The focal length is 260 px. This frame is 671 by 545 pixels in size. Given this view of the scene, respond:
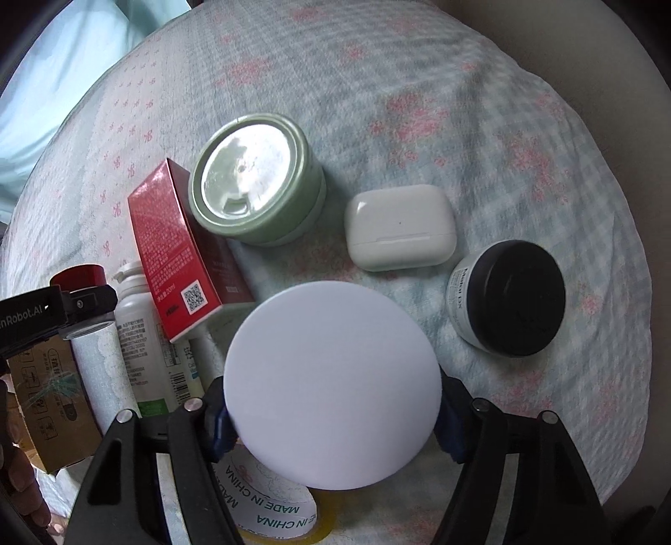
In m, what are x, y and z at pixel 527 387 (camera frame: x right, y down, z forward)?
(0.119, 0.062, 0.117)

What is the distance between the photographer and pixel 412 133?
5.31 inches

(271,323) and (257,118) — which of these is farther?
(257,118)

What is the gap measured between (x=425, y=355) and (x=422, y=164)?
4.48 inches

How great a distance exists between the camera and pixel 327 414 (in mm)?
70

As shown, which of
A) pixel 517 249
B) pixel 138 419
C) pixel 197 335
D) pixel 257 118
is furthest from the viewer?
pixel 197 335

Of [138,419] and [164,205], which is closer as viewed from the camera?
[138,419]

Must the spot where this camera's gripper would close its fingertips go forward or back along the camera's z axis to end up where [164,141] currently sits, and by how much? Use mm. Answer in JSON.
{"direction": "forward", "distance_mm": 33}

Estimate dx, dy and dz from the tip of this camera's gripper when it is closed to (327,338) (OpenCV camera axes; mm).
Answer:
(-3, -21, -54)

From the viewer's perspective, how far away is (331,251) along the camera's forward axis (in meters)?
0.14

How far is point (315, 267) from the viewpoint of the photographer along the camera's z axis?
143 mm

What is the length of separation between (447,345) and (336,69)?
0.21 m

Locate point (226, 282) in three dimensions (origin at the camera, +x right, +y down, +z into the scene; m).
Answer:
(-0.057, -0.002, 0.126)

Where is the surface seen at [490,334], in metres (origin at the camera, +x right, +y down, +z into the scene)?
(0.065, 0.020, 0.091)

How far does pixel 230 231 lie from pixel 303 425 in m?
0.09

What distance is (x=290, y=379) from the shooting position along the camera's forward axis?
72mm

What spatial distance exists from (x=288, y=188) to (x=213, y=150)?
0.06 metres

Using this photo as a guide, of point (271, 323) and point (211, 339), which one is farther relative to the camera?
point (211, 339)

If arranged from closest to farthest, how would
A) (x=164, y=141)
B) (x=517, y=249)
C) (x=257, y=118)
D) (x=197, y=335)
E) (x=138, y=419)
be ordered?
1. (x=138, y=419)
2. (x=517, y=249)
3. (x=257, y=118)
4. (x=197, y=335)
5. (x=164, y=141)

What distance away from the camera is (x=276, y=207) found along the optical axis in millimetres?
107

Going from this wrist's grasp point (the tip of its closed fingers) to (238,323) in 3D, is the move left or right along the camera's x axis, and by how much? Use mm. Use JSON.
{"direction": "left", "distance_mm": 59}

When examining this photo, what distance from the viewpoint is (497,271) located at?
9.0 cm

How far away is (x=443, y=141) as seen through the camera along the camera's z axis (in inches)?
5.16

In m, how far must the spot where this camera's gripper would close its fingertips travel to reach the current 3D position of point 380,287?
0.04

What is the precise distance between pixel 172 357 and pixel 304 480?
10.5 cm

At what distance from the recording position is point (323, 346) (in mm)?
74

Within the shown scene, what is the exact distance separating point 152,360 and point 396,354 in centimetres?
13.0
